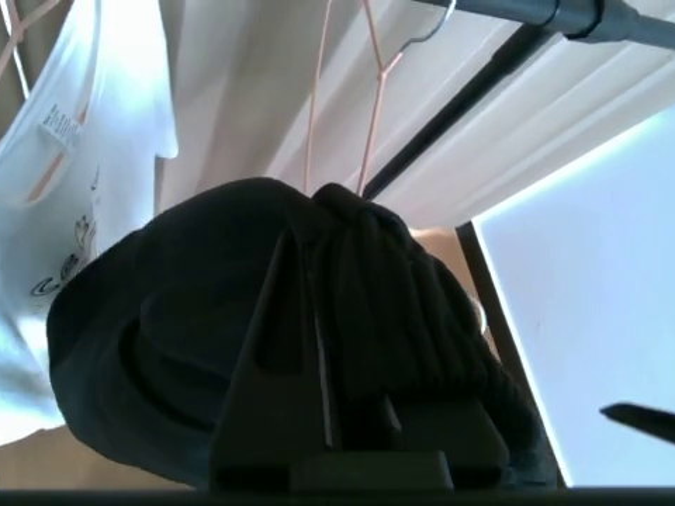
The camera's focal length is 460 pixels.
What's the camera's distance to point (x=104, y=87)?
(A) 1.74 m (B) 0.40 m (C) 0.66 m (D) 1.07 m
B
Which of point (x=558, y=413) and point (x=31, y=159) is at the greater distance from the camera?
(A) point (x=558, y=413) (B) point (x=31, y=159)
A
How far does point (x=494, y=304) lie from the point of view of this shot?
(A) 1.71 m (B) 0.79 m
A
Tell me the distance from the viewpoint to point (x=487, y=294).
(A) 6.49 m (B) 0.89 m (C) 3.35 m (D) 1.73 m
D
